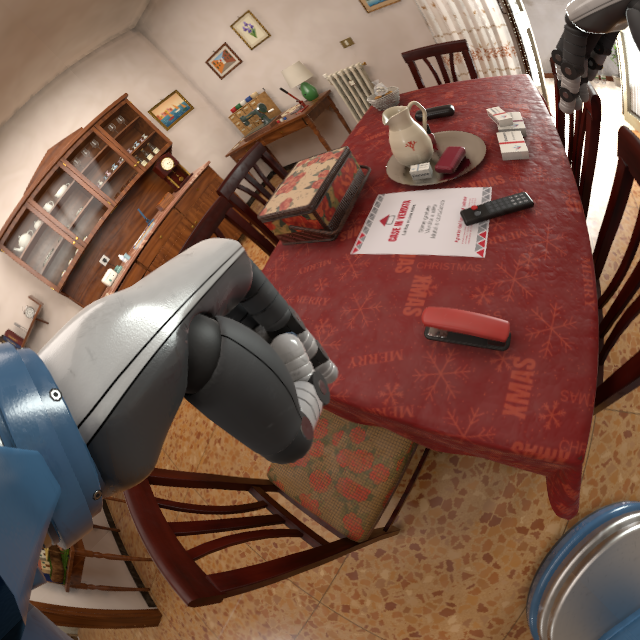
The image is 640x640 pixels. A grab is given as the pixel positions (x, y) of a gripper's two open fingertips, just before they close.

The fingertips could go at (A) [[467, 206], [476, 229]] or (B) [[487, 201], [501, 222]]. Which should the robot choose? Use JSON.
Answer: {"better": "B", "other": "off_balance"}

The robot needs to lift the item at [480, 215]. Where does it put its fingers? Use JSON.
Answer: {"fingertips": [[488, 200], [500, 222]]}

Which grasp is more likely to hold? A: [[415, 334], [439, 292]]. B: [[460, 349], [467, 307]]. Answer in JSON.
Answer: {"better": "B", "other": "slips"}

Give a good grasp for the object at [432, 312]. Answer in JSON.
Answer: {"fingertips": [[464, 352], [468, 306]]}

